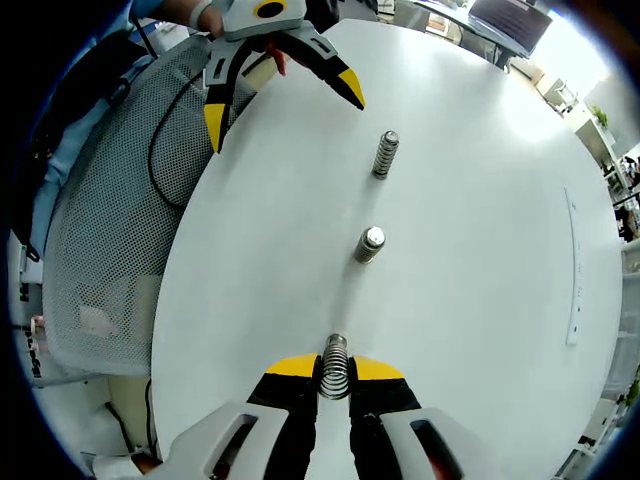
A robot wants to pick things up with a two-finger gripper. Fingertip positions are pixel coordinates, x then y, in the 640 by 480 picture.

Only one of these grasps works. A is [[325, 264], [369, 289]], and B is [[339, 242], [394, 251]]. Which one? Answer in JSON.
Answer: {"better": "B", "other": "misses"}

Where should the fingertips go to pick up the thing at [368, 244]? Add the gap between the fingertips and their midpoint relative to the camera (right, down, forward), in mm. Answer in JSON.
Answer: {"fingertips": [[346, 234], [387, 261]], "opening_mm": 37, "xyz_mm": [28, -5, 156]}

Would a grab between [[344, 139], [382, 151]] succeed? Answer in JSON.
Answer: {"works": false, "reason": "finger_hits_object"}

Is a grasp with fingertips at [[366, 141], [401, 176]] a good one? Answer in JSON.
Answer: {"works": true}

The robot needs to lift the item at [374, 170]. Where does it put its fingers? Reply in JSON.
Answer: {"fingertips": [[364, 151], [402, 165]]}

